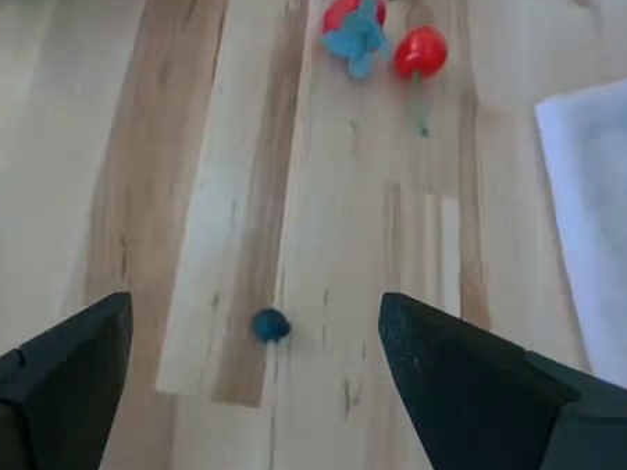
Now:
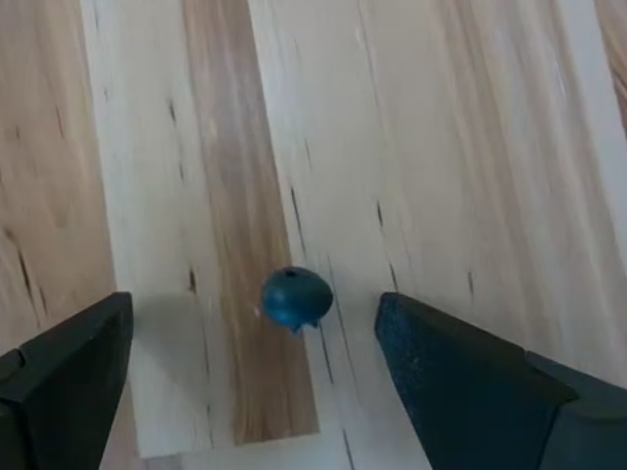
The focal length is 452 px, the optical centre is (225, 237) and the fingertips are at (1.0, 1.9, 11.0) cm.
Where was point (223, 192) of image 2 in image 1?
[247, 258]
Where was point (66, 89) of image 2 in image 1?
[181, 174]
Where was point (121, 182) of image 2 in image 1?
[194, 234]
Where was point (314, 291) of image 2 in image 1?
[281, 323]
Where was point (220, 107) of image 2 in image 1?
[259, 213]
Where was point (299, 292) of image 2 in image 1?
[274, 321]
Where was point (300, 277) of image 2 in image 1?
[276, 314]
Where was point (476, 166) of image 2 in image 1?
[382, 290]
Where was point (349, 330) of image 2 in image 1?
[293, 354]
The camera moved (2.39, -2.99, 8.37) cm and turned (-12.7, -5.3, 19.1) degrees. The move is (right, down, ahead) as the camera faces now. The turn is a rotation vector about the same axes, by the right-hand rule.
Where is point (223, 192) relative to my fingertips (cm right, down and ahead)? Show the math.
In image 1: (247, 258)
Lens distortion: small
Corrected for the turn = (247, 258) rotated by (12.7, 5.3, -19.1) degrees = (278, 143)
Shift in x = 278 - 223 = 55 px
Pixels from centre = 278 - 225 = 53 px
Depth = (focal length * move right - pixels from centre * move ahead) / shift = (452 * 2.39 - 53 * 8.37) / 55 = (1080.28 - 443.61) / 55 = 636.67 / 55 = 11.6 cm
Right of the camera = (x - centre x) * depth / focal length = (223 - 225) * 11.6 / 452 = -0.1 cm
Down from the camera = (y - centre y) * depth / focal length = (192 - 237) * 11.6 / 452 = -1.2 cm
From the fingertips = (right, down, depth) - fingertips = (-0.1, -1.2, 11.6) - (1.0, 1.9, 11.0) = (-1.1, -3.1, 0.6) cm
Would the fingertips close on that exact spot? no
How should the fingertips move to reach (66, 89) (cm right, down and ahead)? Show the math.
In image 1: (181, 174)
Lens distortion: small
Corrected for the turn = (181, 174) rotated by (12.7, 5.3, -19.1) degrees = (185, 82)
Shift in x = 185 - 66 = 119 px
Pixels from centre = 185 - 225 = -40 px
Depth = (focal length * move right - pixels from centre * move ahead) / shift = (452 * 2.39 - (-40) * 8.37) / 119 = (1080.28 - (-334.8)) / 119 = 1415.08 / 119 = 11.9 cm
Right of the camera = (x - centre x) * depth / focal length = (66 - 225) * 11.9 / 452 = -4.2 cm
Down from the camera = (y - centre y) * depth / focal length = (89 - 237) * 11.9 / 452 = -3.9 cm
From the fingertips = (right, down, depth) - fingertips = (-4.2, -3.9, 11.9) - (1.0, 1.9, 11.0) = (-5.2, -5.8, 0.9) cm
Would the fingertips close on that exact spot? no
